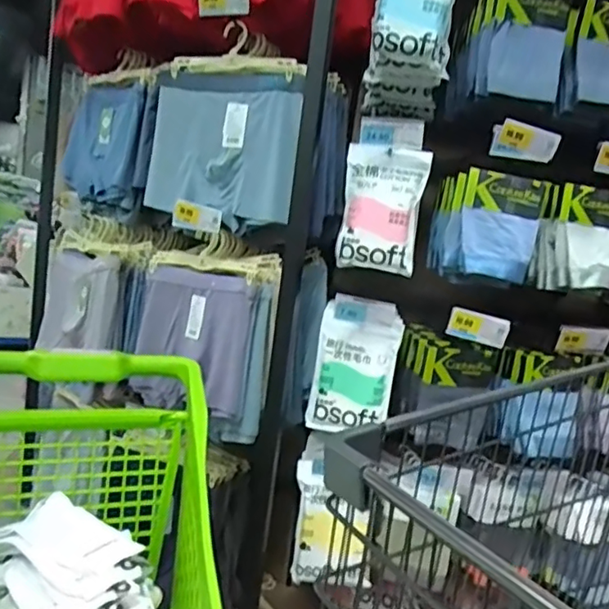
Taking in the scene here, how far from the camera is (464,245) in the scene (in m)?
0.997

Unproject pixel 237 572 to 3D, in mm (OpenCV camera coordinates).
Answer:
(-137, 549, 1165)

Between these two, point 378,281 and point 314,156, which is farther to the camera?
point 378,281

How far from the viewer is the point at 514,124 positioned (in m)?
0.938

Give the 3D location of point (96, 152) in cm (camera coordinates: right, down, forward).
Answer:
(-53.8, -39.2, 146.9)

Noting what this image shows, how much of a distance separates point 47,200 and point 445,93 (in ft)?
3.925

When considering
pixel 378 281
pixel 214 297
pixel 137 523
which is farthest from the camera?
pixel 378 281

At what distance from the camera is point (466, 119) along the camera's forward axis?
1.141m

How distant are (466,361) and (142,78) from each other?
0.953 metres

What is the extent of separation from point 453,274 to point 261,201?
1.264 feet

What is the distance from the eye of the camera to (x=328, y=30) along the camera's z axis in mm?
953

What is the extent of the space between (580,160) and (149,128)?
0.912 metres

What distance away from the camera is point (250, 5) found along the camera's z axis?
3.628ft

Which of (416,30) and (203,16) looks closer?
(416,30)

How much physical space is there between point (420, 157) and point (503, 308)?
0.471 metres

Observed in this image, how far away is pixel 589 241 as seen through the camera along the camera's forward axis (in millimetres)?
1028

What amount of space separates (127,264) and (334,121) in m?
0.549

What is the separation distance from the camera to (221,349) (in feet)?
3.520

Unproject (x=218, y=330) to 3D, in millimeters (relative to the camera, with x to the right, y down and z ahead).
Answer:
(-162, 49, 1076)

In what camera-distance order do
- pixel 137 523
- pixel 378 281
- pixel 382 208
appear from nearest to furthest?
pixel 137 523
pixel 382 208
pixel 378 281

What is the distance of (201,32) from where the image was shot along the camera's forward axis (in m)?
1.105

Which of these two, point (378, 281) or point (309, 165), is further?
point (378, 281)

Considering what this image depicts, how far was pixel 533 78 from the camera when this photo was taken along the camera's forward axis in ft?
3.312
